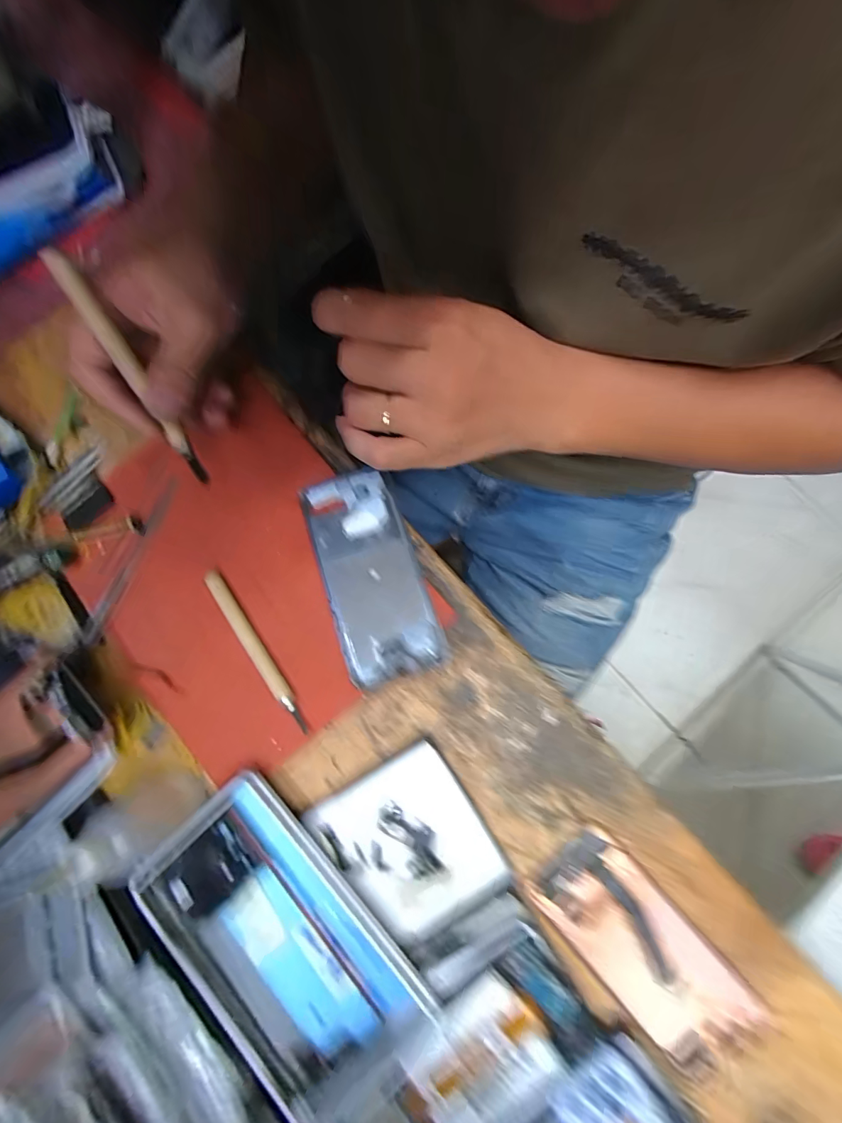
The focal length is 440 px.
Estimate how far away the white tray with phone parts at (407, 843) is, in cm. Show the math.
Opposite edges: (362, 776), (458, 920)
Actual span parallel to the image plane ≈ 11.0 cm
Apparent span = sqrt((458 - 362)^2 + (920 - 776)^2) = 173 px
Distance from the camera = focal length * actual span / apparent span = 440 * 11.0 / 173 = 28.0 cm
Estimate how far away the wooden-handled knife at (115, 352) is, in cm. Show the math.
Opposite edges: (47, 247), (208, 480)
Actual span parallel to the image plane ≈ 15.5 cm
Apparent span = sqrt((208 - 47)^2 + (480 - 247)^2) = 283 px
Distance from the camera = focal length * actual span / apparent span = 440 * 15.5 / 283 = 24.1 cm
